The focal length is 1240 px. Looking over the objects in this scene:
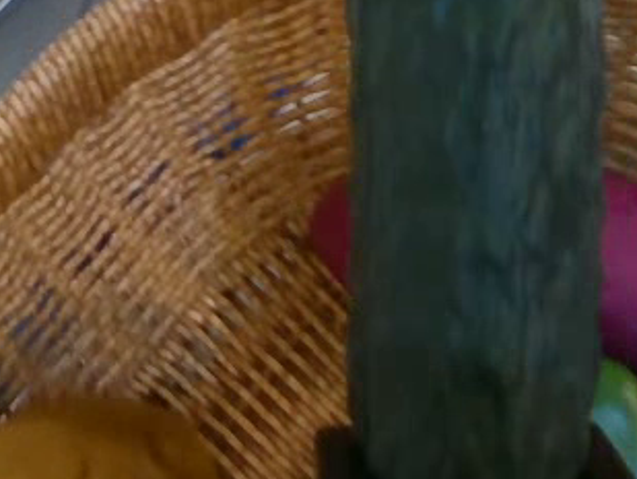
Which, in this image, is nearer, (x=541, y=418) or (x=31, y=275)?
(x=541, y=418)

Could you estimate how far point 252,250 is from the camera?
333 millimetres

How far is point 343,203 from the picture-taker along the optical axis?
0.304 m

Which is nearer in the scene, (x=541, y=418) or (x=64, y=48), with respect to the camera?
(x=541, y=418)

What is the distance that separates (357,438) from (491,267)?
0.032 m

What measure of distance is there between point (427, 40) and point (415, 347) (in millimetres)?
37

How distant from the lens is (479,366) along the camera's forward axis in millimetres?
150

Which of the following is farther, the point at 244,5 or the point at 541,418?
the point at 244,5

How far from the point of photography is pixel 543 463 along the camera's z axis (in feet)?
0.504

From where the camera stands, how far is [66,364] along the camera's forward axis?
313mm

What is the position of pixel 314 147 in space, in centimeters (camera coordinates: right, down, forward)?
(-0.1, -2.4, 33.2)

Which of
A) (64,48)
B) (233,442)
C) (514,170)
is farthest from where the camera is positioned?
(233,442)

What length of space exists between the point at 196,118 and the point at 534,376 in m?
0.179

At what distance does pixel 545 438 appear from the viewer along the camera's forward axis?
0.153 metres

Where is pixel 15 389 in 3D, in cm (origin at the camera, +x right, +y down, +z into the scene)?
(-7.5, 3.7, 30.5)

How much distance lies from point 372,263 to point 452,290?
0.012 meters

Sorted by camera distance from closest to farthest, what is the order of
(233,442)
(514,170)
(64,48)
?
(514,170), (64,48), (233,442)

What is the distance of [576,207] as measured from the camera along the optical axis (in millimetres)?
153

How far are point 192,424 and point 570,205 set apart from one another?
0.619 ft

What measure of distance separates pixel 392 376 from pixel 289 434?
171mm

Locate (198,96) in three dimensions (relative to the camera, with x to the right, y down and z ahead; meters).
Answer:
(-0.030, -0.036, 0.312)

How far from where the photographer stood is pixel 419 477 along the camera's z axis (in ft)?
0.506

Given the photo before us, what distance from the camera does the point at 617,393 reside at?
0.834ft
